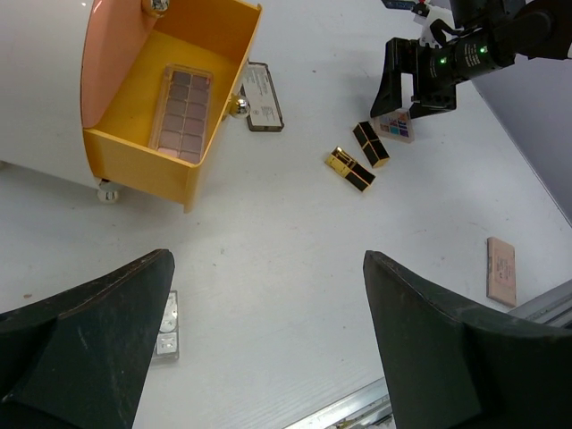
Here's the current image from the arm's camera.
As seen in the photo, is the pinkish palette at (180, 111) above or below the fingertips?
Above.
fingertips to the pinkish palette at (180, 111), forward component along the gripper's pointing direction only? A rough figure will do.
About 0.23 m.
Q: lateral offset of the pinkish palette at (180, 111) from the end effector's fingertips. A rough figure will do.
Left 0.10 m.
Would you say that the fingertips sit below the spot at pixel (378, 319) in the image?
No.
